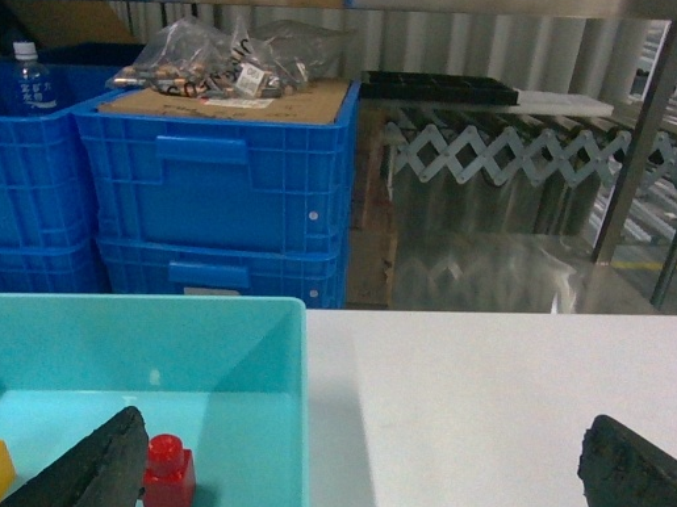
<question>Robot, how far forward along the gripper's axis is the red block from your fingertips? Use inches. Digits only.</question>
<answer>6.7</answer>
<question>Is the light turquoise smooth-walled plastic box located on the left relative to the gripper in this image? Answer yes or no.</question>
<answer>Yes.</answer>
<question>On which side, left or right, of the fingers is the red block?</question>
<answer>left</answer>
